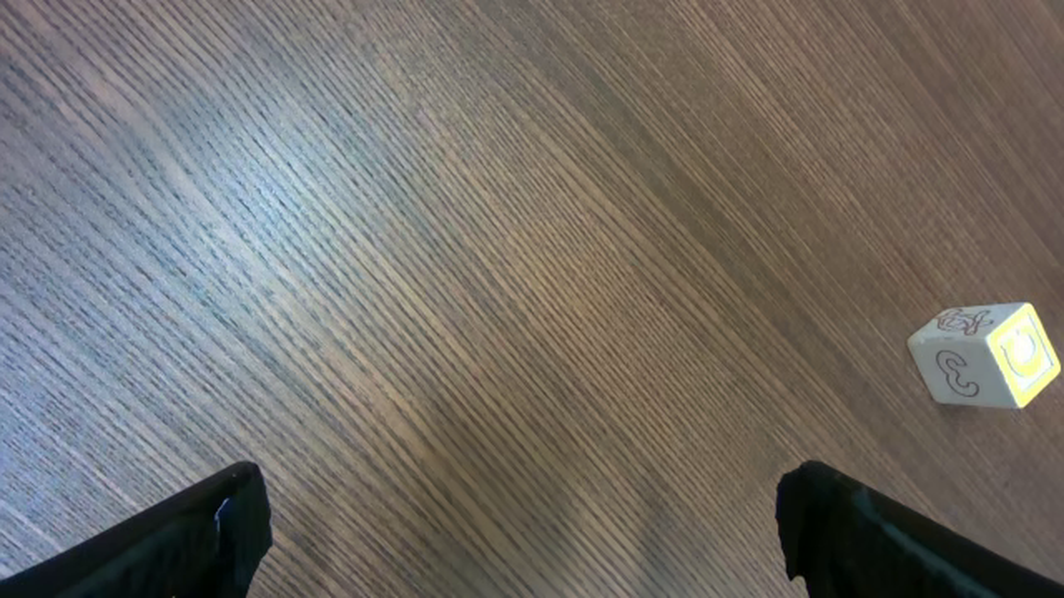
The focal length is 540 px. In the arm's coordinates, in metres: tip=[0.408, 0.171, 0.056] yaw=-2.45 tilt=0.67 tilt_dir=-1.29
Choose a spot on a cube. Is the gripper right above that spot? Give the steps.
Cube: at (985, 356)
Where the gripper would land: (460, 444)
Error right in the picture ≈ 0.188 m
Error up in the picture ≈ 0.029 m
Picture right, in the arm's axes = (cos(yaw), sin(yaw)) = (cos(-2.45), sin(-2.45)) = (-0.770, -0.638)
Picture up, in the arm's axes = (-sin(yaw), cos(yaw)) = (0.638, -0.770)
Move = error right × picture right + error up × picture up = 0.188 × (-0.770, -0.638) + 0.029 × (0.638, -0.770) = (-0.126, -0.142) m
Goal = tip + move = (0.408, 0.171) + (-0.126, -0.142) = (0.282, 0.029) m
Distance to move = √((-0.126)² + (-0.142)²) = 0.190 m
Lined up (within 0.02 m)? 0.190 ≥ 0.02, so no
